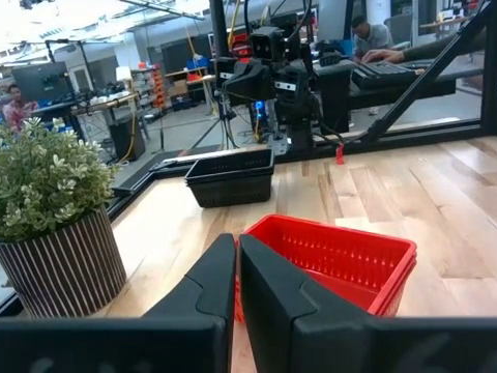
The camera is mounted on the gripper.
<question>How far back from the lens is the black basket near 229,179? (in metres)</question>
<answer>Roughly 0.544 m.</answer>
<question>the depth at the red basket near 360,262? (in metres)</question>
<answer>Roughly 0.313 m.</answer>
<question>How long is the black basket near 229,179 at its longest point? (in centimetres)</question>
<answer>Roughly 14.0 cm.</answer>
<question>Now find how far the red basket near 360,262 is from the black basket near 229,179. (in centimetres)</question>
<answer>Roughly 26.8 cm.</answer>
